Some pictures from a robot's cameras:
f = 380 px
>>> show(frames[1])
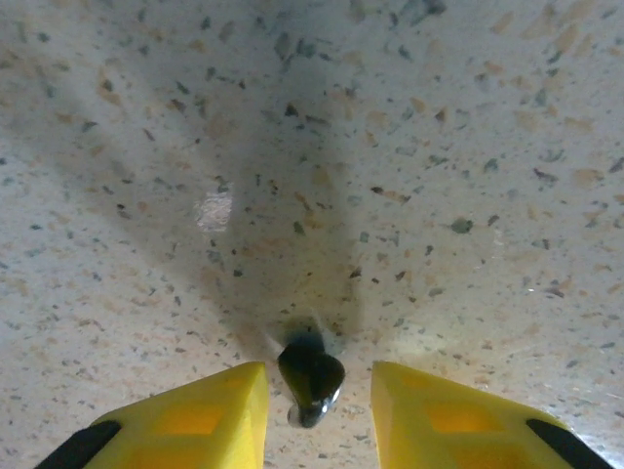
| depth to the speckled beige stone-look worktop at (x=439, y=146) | 2.5 inches. |
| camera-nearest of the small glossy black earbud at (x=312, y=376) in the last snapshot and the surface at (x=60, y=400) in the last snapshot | The small glossy black earbud at (x=312, y=376) in the last snapshot. |
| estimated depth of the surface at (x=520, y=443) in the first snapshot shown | 2.2 inches. |
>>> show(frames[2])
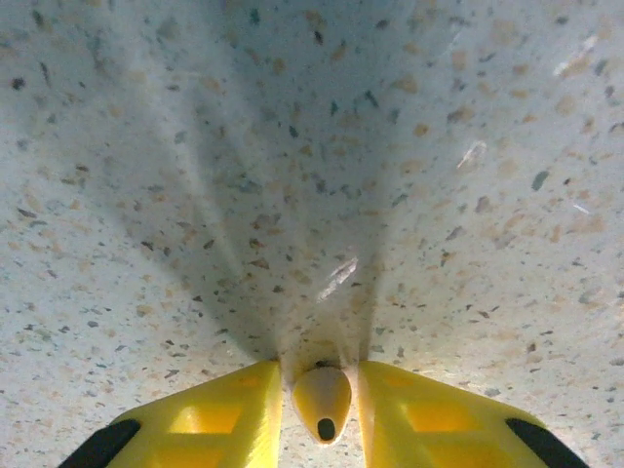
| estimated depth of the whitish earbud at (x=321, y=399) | 3.3 inches. |
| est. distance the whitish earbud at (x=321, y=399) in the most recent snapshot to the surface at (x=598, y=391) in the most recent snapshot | 2.7 inches. |
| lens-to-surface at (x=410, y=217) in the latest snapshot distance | 2.6 inches. |
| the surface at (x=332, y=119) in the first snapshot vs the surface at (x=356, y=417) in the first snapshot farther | The surface at (x=356, y=417) in the first snapshot. |
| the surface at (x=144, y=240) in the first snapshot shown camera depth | 3.3 inches. |
